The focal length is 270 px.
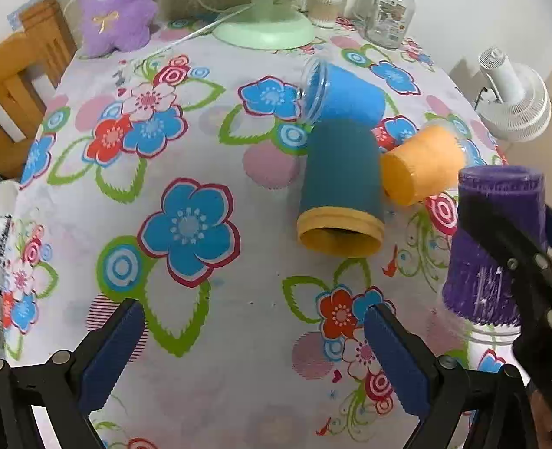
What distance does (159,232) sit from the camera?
8.19 inches

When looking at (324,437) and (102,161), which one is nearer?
(324,437)

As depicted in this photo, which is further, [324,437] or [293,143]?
[293,143]

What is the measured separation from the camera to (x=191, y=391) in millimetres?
162

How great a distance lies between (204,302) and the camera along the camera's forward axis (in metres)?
0.191

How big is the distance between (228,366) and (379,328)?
4.88 inches

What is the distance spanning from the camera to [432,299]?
0.211 metres

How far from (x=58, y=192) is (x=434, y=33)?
2.847 feet

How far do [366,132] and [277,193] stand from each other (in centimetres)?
9.6

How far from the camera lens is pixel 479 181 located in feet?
0.302

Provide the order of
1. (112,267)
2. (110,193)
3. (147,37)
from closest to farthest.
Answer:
1. (112,267)
2. (110,193)
3. (147,37)

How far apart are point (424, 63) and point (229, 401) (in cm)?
60.0

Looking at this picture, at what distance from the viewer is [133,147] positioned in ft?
0.788

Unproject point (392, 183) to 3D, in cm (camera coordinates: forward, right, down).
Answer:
(23.3, 11.0, -3.8)

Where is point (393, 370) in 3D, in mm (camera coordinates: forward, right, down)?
(81, 45, 53)

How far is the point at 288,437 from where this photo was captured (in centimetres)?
15.5

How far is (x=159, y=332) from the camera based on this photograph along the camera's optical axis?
0.176 metres

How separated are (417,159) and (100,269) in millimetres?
289

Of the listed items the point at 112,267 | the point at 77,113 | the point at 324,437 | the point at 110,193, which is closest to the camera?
the point at 324,437

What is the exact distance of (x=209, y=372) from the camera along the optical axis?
17.0cm

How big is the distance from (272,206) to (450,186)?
7.02 inches

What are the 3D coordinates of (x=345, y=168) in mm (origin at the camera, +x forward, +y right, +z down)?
(188, 51, -41)

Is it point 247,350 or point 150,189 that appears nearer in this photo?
point 247,350
